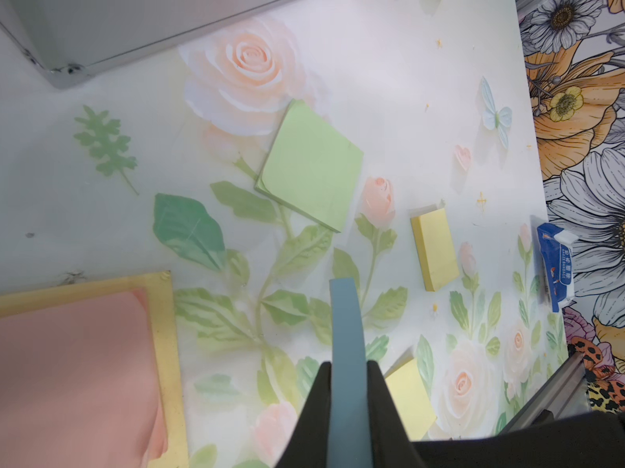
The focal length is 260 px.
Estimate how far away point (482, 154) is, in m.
0.403
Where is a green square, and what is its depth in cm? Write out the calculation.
Location: (308, 177)
Endpoints: (272, 146), (356, 182)
Apparent size = sqrt((356 - 272)^2 + (182 - 146)^2) = 91 px
Physical size ≈ 7.9 cm
Depth = focal length * physical size / apparent size = 260 * 7.9 / 91 = 22.6 cm
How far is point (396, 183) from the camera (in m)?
0.281
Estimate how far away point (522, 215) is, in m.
0.461
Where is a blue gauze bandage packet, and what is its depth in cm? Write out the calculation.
Location: (557, 239)
Endpoints: (555, 225), (570, 302)
Apparent size = sqrt((570 - 555)^2 + (302 - 225)^2) = 78 px
Physical size ≈ 13.1 cm
Depth = focal length * physical size / apparent size = 260 * 13.1 / 78 = 43.7 cm
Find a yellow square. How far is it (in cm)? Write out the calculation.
Location: (434, 242)
Endpoints: (427, 213), (443, 285)
Apparent size = sqrt((443 - 427)^2 + (285 - 213)^2) = 74 px
Physical size ≈ 7.7 cm
Depth = focal length * physical size / apparent size = 260 * 7.7 / 74 = 27.1 cm
